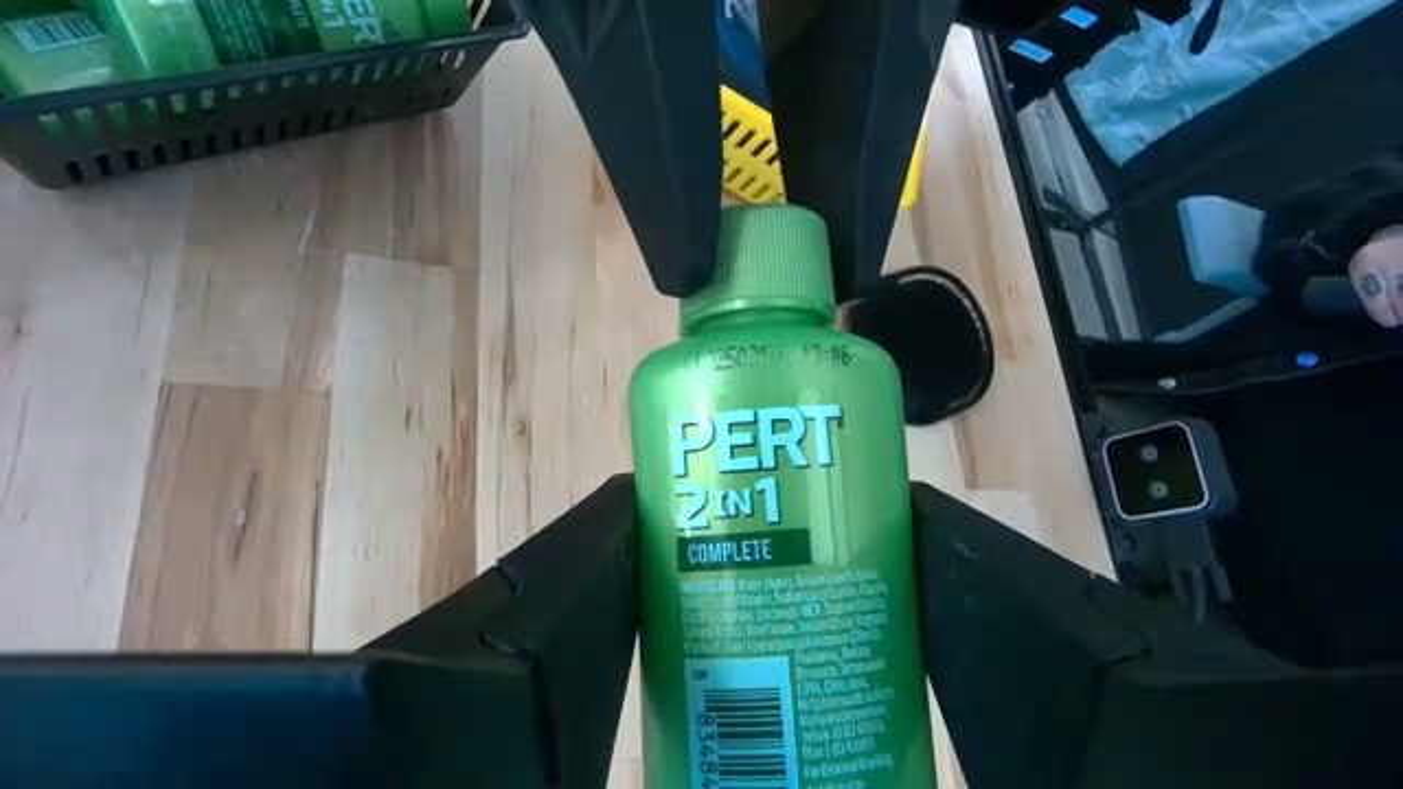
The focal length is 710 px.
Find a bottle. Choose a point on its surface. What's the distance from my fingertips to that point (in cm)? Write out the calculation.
Where the fingertips would meet: pixel (771, 525), depth ≈ 11.0 cm
Bottle: pixel (777, 570), depth ≈ 8.5 cm
Ahead = object depth - fingertip depth = 8.5 - 11.0 = -2.5 cm
Right of the fingertips ≈ -0.2 cm
Down from the fingertips ≈ 0.1 cm
Distance = √(ahead² + right² + down²) = √((-2.5)² + (-0.2)² + 0.1²) = 2.5 cm
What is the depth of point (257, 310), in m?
0.217
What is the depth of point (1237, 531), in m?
0.626
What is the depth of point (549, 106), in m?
0.291
